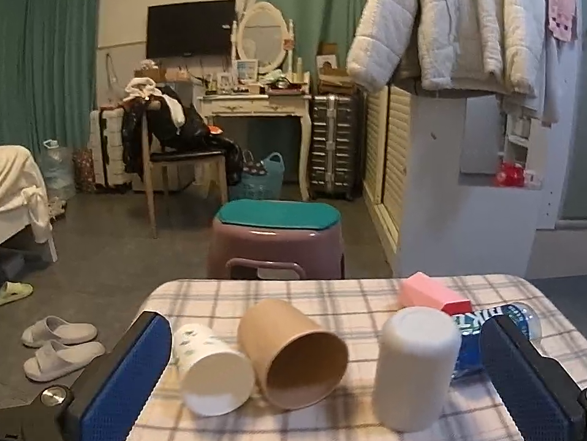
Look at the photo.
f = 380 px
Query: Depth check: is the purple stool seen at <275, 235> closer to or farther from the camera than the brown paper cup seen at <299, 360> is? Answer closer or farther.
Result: farther
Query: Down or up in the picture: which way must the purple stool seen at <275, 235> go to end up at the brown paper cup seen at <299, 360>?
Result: down
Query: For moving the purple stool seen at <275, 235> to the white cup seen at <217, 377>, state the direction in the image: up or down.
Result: down
